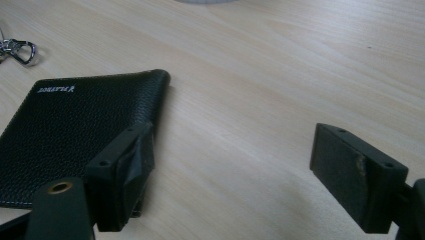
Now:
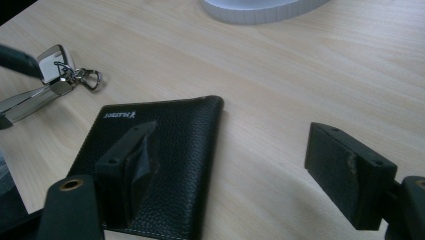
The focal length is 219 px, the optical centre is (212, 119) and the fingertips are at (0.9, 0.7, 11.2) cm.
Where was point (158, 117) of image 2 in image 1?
[100, 90]
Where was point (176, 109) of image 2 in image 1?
[120, 83]
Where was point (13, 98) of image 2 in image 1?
out of view
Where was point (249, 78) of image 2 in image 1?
[197, 55]
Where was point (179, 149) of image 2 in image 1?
[120, 121]
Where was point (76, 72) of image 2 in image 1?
[5, 43]
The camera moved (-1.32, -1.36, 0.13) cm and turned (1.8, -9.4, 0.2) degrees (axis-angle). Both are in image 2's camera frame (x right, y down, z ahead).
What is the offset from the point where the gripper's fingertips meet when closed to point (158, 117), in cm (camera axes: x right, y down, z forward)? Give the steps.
Same point in image 1: (100, 90)
Lens distortion: small
With the camera's turn undone = (100, 90) rotated by (-1.8, 9.4, -0.2) degrees = (142, 99)
Shift in y = 99 - 117 = -18 px
Pixels from centre = 99 - 119 = -20 px
Depth = (focal length × move down - pixels from centre × move ahead) / shift = (219 × (-1.36) - (-20) × 0.13) / (-18) = (-297.84 - (-2.6)) / (-18) = -295.24 / (-18) = 16.4 cm
Right of the camera = (x - centre x) × depth / focal length = (158 - 212) × 16.4 / 219 = -4.0 cm
Down from the camera = (y - centre y) × depth / focal length = (117 - 119) × 16.4 / 219 = -0.1 cm
From the fingertips = (right, down, depth) - fingertips = (-4.0, -0.1, 16.4) - (0.9, 0.7, 11.2) = (-4.9, -0.8, 5.2) cm
Between the fingers? no
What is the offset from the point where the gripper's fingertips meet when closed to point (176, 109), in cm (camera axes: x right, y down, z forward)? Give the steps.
Same point in image 1: (120, 83)
Lens distortion: small
With the camera's turn undone = (120, 83) rotated by (-1.8, 9.4, -0.2) degrees = (160, 92)
Shift in y = 92 - 109 = -17 px
Pixels from centre = 92 - 119 = -27 px
Depth = (focal length × move down - pixels from centre × move ahead) / shift = (219 × (-1.36) - (-27) × 0.13) / (-17) = (-297.84 - (-3.51)) / (-17) = -294.33 / (-17) = 17.3 cm
Right of the camera = (x - centre x) × depth / focal length = (176 - 212) × 17.3 / 219 = -2.8 cm
Down from the camera = (y - centre y) × depth / focal length = (109 - 119) × 17.3 / 219 = -0.8 cm
From the fingertips = (right, down, depth) - fingertips = (-2.8, -0.8, 17.3) - (0.9, 0.7, 11.2) = (-3.7, -1.5, 6.1) cm
Between the fingers? no
